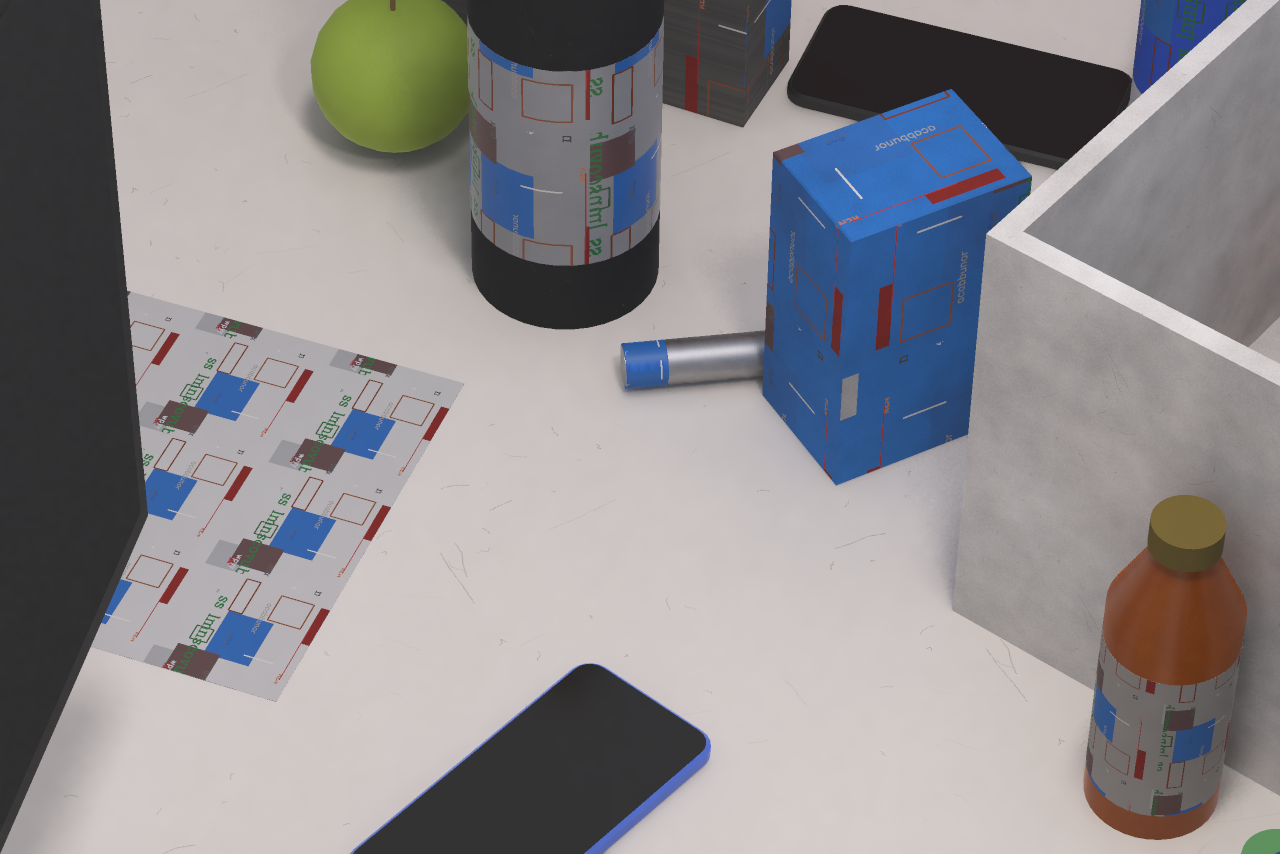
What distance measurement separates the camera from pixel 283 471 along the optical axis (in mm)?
1980

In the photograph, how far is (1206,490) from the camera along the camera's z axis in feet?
5.815

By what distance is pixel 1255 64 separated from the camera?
6.204 ft

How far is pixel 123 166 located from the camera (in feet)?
6.980

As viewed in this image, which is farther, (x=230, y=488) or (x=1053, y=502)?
(x=230, y=488)

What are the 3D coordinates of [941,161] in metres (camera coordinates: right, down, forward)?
(0.130, -0.115, 1.912)

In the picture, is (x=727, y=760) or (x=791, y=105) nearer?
(x=727, y=760)

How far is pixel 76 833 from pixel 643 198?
40.6 centimetres

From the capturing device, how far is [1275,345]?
2.043 meters

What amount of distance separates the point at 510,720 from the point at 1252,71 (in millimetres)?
421

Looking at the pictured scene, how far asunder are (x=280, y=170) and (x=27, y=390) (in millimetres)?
551

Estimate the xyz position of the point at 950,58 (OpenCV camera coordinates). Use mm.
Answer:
(153, -182, 2180)

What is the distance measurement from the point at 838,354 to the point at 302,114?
1.185ft

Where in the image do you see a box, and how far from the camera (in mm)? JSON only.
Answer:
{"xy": [882, 280], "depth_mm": 1902}

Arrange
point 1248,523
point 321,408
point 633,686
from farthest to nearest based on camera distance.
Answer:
point 321,408 > point 633,686 > point 1248,523

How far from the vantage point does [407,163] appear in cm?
213.2

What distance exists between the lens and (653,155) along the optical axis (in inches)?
79.09

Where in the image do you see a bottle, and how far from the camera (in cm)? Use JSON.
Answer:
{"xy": [1166, 677], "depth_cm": 176.4}

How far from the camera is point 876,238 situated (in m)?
1.882
